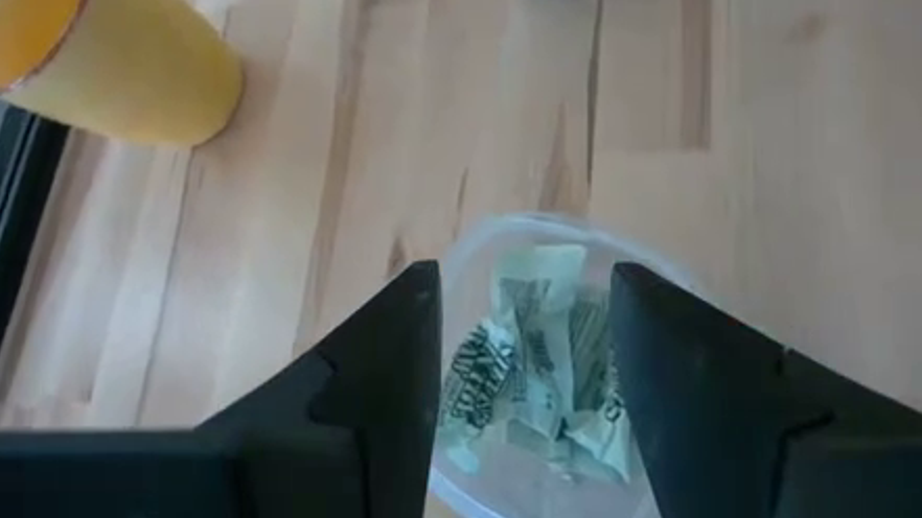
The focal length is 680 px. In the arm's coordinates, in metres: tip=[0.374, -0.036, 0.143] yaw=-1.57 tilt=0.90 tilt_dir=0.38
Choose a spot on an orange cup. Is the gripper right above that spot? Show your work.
Orange cup: at (99, 53)
Spot straight below the gripper: (673, 402)
Gap right in the image: about -0.209 m
Gap up in the image: about 0.145 m
Image right, in the arm's axes = (cos(yaw), sin(yaw)) = (cos(-1.57), sin(-1.57)) = (0.001, -1.000)
Image up, in the arm's axes = (-sin(yaw), cos(yaw)) = (1.000, 0.001)
Move = gap right * image right + gap up * image up = -0.209 * (0.001, -1.000) + 0.145 * (1.000, 0.001) = (0.145, 0.209) m
Goal = tip + move = (0.374, -0.036) + (0.145, 0.209) = (0.519, 0.173) m
Distance to move = sqrt(0.145^2 + 0.209^2) = 0.254 m
Lined up (within 0.02 m)? 0.254 >= 0.02, so no
